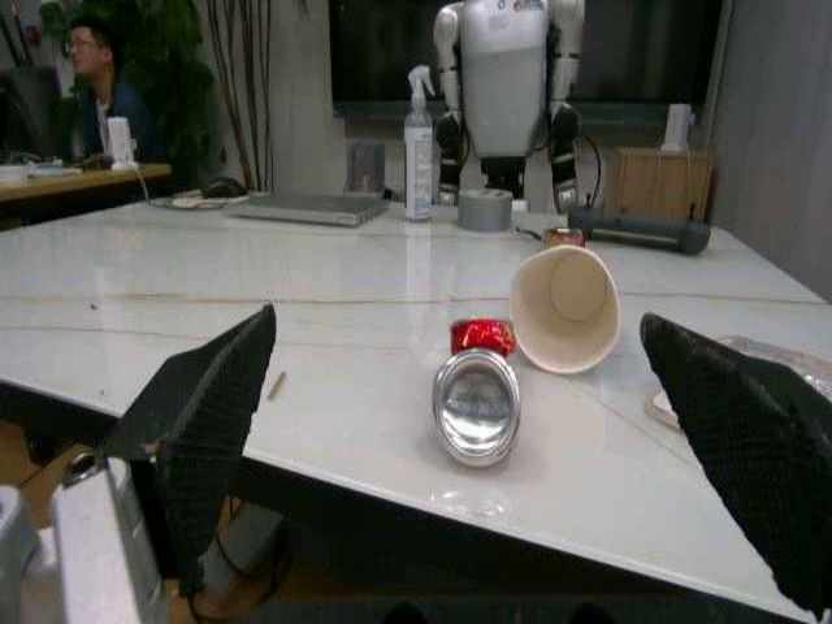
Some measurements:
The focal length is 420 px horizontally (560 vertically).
Give your best guess for how wide the silver can at (x=475, y=384) is. Answer in cm. Digits only.
5.4

From where the camera stands, is the silver can at (x=475, y=384) or the crushed red can at (x=492, y=334) closer?
silver can

